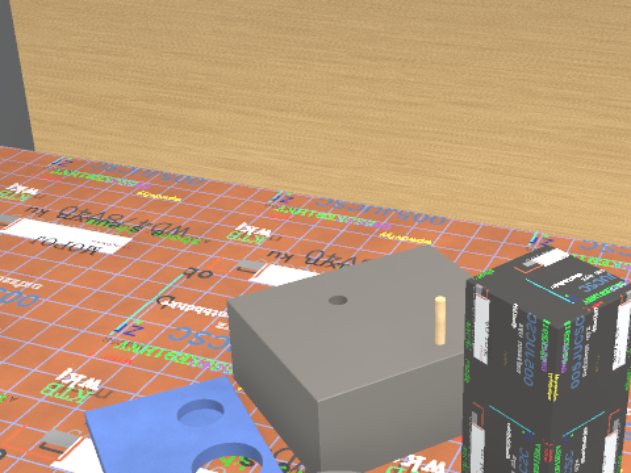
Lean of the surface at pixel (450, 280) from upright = 90 deg
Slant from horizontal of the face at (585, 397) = 90 deg
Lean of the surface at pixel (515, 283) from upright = 90 deg
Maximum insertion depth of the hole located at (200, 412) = 0.7 cm
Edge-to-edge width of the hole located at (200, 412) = 2.9 cm
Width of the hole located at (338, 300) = 1.2 cm
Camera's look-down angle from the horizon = 26 deg
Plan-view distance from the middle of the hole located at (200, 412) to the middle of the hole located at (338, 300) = 9.7 cm
